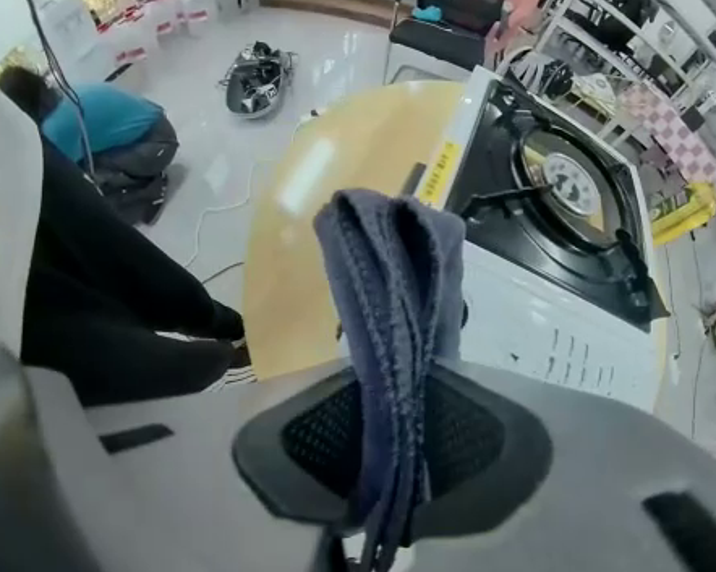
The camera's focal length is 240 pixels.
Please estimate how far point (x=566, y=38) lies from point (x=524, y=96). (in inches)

Straight line: 166.8 inches.

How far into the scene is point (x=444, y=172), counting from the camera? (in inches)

Roughly 6.0 inches from the viewpoint.

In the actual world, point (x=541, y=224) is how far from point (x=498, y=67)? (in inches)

Estimated: 87.1 inches.

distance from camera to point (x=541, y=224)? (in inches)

Around 5.9 inches.

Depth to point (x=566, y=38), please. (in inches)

57.7 inches from the camera.

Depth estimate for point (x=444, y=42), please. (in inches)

Looks like 30.3 inches.

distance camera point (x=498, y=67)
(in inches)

Roughly 48.9 inches.

